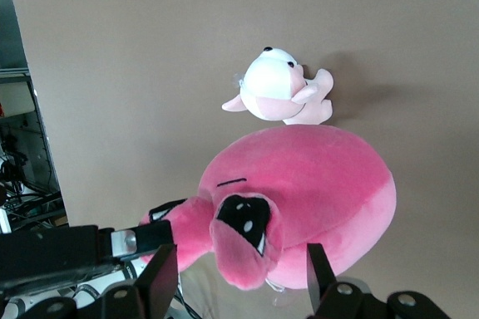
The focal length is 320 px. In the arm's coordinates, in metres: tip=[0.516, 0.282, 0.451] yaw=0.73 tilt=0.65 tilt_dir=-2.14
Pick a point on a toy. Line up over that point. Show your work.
Toy: pixel (311, 188)
Spot straight below the gripper: (277, 227)
Gap right in the picture ≈ 0.004 m
Gap up in the picture ≈ 0.014 m
Picture right, in the arm's axes = (cos(yaw), sin(yaw)) = (cos(0.73), sin(0.73)) = (0.745, 0.667)
Picture up, in the arm's axes = (-sin(yaw), cos(yaw)) = (-0.667, 0.745)
Move = gap right × picture right + gap up × picture up = 0.004 × (0.745, 0.667) + 0.014 × (-0.667, 0.745) = (-0.006, 0.013) m
Goal = tip + move = (0.516, 0.282) + (-0.006, 0.013) = (0.510, 0.295) m
Distance to move = √((-0.006)² + 0.013²) = 0.014 m
Lined up already (within 0.02 m)? 0.014 < 0.02, so yes
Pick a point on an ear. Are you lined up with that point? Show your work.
Ear: pixel (239, 257)
Spot straight below the gripper: (277, 227)
Gap right in the picture ≈ -0.013 m
Gap up in the picture ≈ -0.014 m
Picture right, in the arm's axes = (cos(yaw), sin(yaw)) = (cos(0.73), sin(0.73)) = (0.745, 0.667)
Picture up, in the arm's axes = (-sin(yaw), cos(yaw)) = (-0.667, 0.745)
Move = gap right × picture right + gap up × picture up = -0.013 × (0.745, 0.667) + (-0.014) × (-0.667, 0.745) = (0.000, -0.019) m
Goal = tip + move = (0.516, 0.282) + (0.000, -0.019) = (0.516, 0.263) m
Distance to move = √(0.000² + (-0.019)²) = 0.019 m
Lined up (within 0.02 m)? 0.019 < 0.02, so yes
